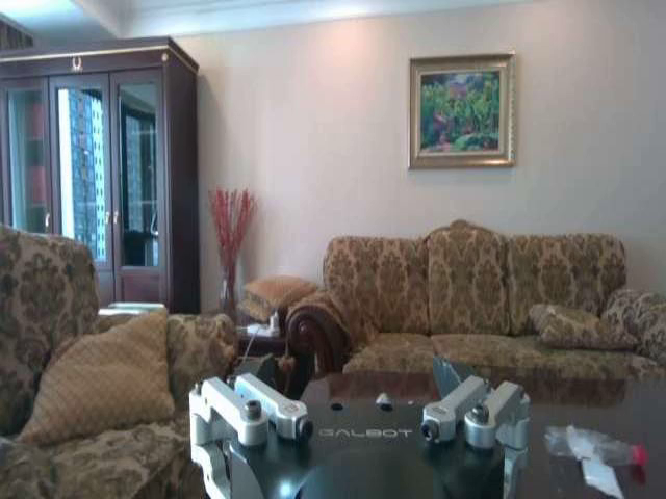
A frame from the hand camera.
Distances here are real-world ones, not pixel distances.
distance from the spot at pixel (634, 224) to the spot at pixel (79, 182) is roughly four hundred thirty-four centimetres
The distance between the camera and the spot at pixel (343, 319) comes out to two hundred one centimetres.
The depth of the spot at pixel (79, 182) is two hundred seventy centimetres.
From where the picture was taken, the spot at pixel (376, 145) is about two hundred seventy-nine centimetres away.
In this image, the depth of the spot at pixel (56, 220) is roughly two hundred sixty-eight centimetres.
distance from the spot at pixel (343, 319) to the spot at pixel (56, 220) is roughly two hundred forty-two centimetres
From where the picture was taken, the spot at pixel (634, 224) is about two hundred fifty-four centimetres away.
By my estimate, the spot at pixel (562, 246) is two hundred thirty-three centimetres from the camera.
